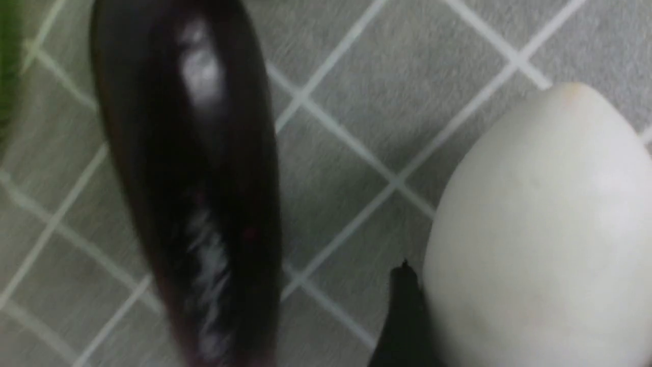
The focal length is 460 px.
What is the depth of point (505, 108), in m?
0.13
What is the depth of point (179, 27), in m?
0.10
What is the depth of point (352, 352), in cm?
15.9
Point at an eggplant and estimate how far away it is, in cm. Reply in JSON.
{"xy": [182, 87], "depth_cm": 10.6}
